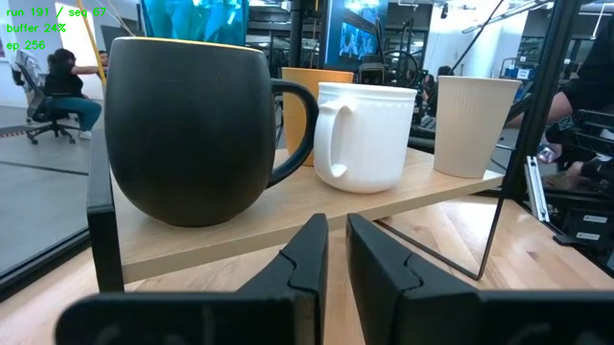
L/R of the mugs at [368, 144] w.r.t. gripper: right
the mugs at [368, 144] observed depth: 0.24 m
